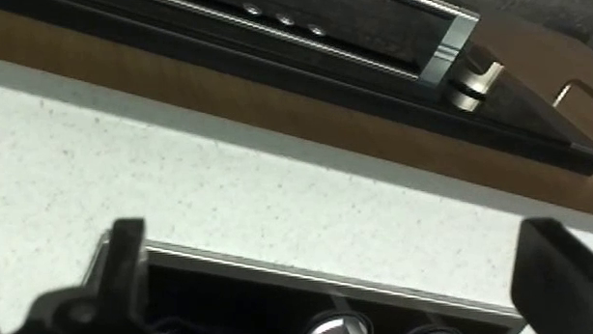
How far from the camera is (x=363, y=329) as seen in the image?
0.45 metres

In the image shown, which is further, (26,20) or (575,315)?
(26,20)

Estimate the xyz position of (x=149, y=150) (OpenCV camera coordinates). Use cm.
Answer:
(-7.2, -0.8, 34.1)

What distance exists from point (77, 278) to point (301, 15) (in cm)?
31.4

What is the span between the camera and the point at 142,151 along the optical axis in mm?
339

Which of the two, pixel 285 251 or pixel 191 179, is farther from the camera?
pixel 285 251

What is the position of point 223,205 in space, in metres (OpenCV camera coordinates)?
(-0.039, 0.020, 0.375)

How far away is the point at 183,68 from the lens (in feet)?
1.53

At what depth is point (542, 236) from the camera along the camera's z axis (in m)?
0.16

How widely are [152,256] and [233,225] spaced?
0.05 meters

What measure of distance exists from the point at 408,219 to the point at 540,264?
26.5 centimetres

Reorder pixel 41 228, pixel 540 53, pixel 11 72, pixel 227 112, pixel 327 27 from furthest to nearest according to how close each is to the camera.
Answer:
pixel 540 53 → pixel 327 27 → pixel 227 112 → pixel 41 228 → pixel 11 72

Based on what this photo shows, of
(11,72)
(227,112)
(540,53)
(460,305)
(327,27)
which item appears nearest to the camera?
(11,72)

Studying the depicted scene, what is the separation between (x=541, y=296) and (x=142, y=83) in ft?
1.01

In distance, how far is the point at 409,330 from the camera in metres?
0.47

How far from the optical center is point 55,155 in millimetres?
326

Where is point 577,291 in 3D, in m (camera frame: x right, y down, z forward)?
(0.052, 0.023, 0.143)

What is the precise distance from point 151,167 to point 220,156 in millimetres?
35

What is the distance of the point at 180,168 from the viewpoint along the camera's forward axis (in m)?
0.35

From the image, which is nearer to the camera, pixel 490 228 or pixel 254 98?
pixel 490 228

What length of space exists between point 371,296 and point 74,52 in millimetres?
233

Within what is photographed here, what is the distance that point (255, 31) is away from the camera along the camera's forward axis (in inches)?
20.58

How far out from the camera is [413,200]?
415mm
